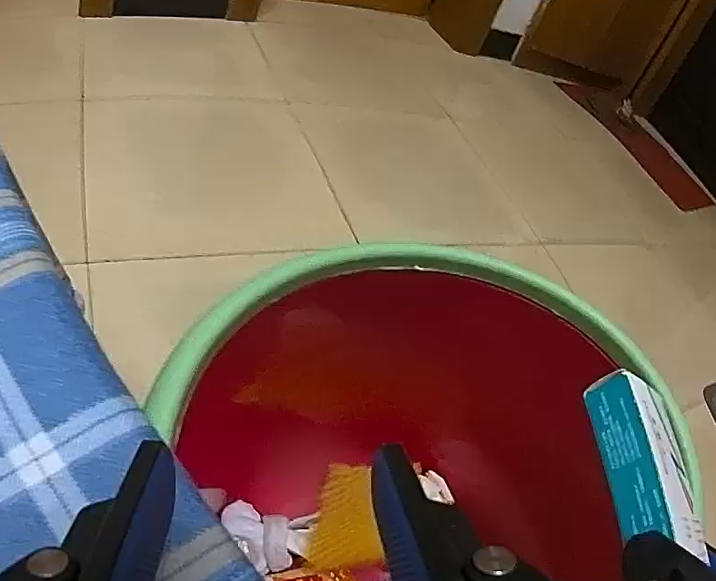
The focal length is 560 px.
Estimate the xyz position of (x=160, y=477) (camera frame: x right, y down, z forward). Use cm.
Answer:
(-4.0, 3.9, 10.5)

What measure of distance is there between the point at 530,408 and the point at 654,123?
2.639 m

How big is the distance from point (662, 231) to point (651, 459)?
5.783 feet

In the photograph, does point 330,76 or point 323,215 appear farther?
point 330,76

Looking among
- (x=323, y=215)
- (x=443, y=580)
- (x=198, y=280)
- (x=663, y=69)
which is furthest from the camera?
(x=663, y=69)

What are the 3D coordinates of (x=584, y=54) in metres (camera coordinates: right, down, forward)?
(1.020, -1.025, 2.161)

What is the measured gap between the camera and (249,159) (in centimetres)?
113.1

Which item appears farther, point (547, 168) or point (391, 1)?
point (391, 1)

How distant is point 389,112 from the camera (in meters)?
1.454

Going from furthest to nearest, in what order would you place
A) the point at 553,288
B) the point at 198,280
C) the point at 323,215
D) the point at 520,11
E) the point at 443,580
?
the point at 520,11, the point at 323,215, the point at 198,280, the point at 553,288, the point at 443,580

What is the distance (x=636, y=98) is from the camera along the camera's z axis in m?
2.299

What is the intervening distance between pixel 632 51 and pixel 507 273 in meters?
2.521

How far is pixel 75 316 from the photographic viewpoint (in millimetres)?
165

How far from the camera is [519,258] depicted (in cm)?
122.6

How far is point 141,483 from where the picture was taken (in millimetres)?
96

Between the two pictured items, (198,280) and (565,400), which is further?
(198,280)

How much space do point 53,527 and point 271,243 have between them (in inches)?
35.10

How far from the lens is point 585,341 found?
272mm

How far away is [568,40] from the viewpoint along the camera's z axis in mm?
2074

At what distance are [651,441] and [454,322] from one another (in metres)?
0.144

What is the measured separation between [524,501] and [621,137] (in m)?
2.119

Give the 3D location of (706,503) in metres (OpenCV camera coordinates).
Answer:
(0.762, 0.434, 0.963)

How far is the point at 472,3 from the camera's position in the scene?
1876 millimetres
